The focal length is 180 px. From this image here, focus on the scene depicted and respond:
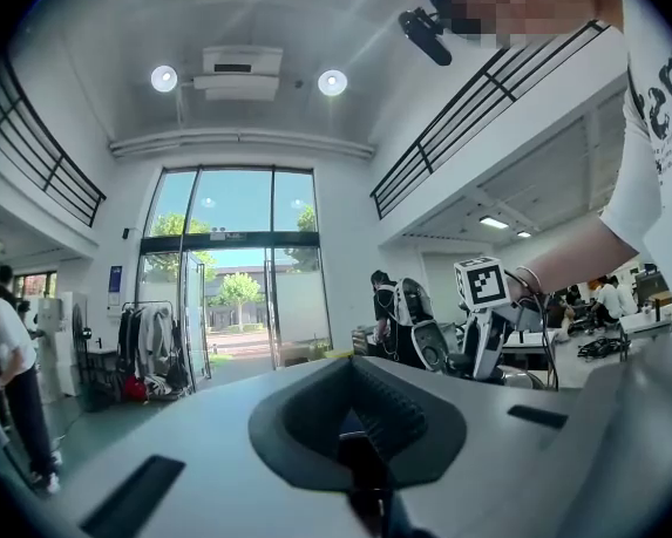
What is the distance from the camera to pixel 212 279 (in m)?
3.436

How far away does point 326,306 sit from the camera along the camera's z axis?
3.782 metres

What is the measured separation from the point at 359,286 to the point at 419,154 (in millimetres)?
3133

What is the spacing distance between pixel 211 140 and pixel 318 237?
365.2cm

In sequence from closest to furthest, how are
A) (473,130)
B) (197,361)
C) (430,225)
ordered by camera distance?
(473,130) → (197,361) → (430,225)

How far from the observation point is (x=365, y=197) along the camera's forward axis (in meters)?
4.658

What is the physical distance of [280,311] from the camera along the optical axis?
11.671 ft

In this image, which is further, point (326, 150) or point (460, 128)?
point (326, 150)

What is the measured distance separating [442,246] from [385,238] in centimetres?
248.4

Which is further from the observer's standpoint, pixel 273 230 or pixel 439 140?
pixel 273 230

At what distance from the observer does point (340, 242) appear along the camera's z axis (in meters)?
4.166

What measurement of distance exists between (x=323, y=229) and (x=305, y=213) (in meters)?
0.640

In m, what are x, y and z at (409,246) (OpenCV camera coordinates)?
(2.082, -0.639, 4.741)

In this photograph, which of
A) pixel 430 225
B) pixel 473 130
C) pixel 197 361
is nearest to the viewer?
pixel 473 130

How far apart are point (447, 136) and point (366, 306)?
3.794 meters

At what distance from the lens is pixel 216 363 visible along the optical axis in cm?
318.8

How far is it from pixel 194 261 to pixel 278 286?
1935 millimetres

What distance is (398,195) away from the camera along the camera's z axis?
12.377 feet

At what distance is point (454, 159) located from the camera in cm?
219.7

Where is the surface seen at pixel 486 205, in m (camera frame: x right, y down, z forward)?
(2.941, -1.277, 2.722)

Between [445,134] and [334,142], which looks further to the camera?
[334,142]

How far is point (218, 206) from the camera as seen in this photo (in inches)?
145.56

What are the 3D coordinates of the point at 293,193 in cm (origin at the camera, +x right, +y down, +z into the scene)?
(-109.6, -192.4, 433.8)
